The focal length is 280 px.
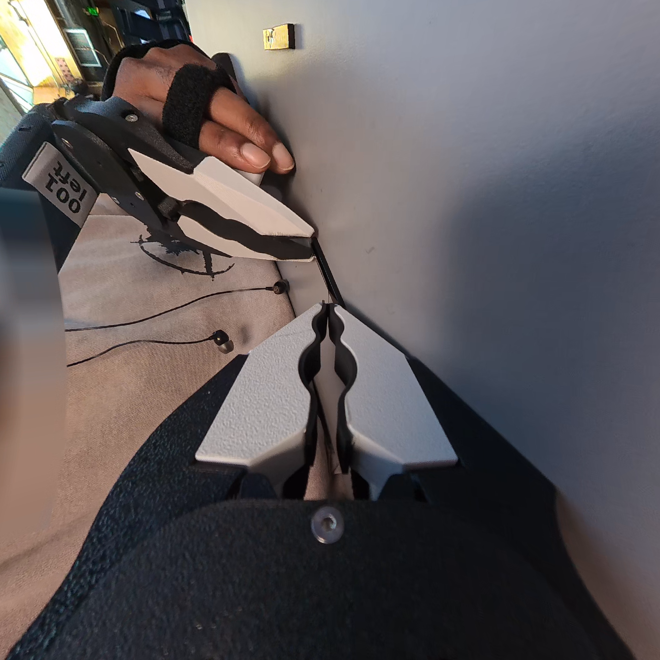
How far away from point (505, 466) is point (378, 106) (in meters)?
0.104

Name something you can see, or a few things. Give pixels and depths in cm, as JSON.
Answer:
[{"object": "table", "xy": [464, 178], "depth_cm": 6.3}, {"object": "beam", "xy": [327, 275], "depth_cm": 15.8}]

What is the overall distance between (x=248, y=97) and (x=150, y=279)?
19.0 cm

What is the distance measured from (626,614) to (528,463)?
2.9 centimetres

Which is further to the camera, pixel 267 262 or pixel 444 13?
pixel 267 262

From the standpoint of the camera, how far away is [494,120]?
0.177ft

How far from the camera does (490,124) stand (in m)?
0.055

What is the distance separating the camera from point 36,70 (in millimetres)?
4427

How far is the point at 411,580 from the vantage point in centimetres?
4.3

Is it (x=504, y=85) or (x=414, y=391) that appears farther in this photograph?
(x=414, y=391)

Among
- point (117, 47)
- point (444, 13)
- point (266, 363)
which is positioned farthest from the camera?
point (117, 47)

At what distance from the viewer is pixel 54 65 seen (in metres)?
4.495

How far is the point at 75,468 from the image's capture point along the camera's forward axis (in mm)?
215

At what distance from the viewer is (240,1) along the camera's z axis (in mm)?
190

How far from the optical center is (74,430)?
0.219 metres

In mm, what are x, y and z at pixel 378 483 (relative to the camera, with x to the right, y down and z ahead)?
(13, 40, 72)

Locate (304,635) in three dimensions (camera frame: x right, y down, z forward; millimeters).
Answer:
(-3, 42, 38)

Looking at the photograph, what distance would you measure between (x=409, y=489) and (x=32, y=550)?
0.296m
